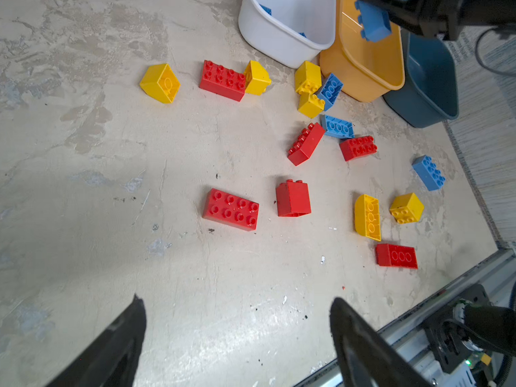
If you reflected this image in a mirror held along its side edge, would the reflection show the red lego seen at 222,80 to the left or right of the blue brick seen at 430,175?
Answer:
right
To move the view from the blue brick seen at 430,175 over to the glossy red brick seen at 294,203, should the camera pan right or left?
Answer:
left
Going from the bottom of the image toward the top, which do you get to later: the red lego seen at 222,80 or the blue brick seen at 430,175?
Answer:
the red lego
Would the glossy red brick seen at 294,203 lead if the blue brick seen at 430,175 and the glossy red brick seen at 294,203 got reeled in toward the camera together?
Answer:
yes
